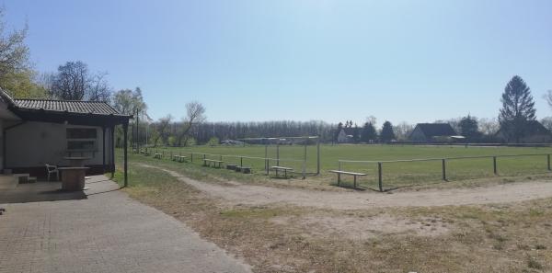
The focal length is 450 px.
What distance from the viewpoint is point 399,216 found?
9398 millimetres

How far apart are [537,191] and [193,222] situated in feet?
35.9

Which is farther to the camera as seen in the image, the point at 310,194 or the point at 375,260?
the point at 310,194

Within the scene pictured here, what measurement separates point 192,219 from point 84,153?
46.1 feet

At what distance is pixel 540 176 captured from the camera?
1867 cm

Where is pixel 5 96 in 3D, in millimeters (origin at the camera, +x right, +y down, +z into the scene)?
(-7466, -1094, 12305)

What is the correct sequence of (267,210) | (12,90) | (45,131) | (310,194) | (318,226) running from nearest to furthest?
(318,226) < (267,210) < (310,194) < (45,131) < (12,90)

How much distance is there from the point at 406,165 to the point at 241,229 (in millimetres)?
21049

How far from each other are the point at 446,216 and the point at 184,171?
18.4m

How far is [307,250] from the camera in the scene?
6.69 metres

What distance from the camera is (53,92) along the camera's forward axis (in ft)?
185

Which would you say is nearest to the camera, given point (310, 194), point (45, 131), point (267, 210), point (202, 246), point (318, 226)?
point (202, 246)

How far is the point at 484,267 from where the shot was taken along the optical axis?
18.4ft

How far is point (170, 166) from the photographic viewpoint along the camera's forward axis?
30156 millimetres

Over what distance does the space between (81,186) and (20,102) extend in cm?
923

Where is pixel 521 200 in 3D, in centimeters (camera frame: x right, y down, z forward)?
(654, 172, 1188)

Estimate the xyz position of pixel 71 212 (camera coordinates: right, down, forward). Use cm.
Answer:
(-474, 177, 1030)

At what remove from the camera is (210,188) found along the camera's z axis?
53.6 ft

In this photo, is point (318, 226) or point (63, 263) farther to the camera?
point (318, 226)

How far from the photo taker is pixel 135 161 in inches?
1526

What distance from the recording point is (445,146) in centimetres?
7544

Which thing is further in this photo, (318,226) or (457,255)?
(318,226)

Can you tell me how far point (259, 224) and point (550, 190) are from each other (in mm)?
10369
